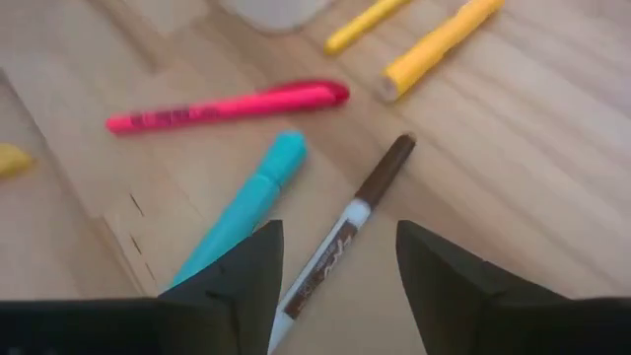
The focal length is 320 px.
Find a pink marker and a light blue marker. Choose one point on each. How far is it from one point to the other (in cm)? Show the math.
Pink marker: pixel (318, 94), depth ≈ 17.8 cm
Light blue marker: pixel (248, 207), depth ≈ 14.6 cm
Offset in the image plane ≈ 6.9 cm
Depth offset = 17.8 - 14.6 = 3.2 cm
Straight-line distance = sqrt(offset in the image plane^2 + depth offset^2) = sqrt(6.9^2 + 3.2^2) = 7.6 cm
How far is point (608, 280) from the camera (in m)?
0.142
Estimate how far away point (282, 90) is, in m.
0.181
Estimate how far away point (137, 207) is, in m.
0.163
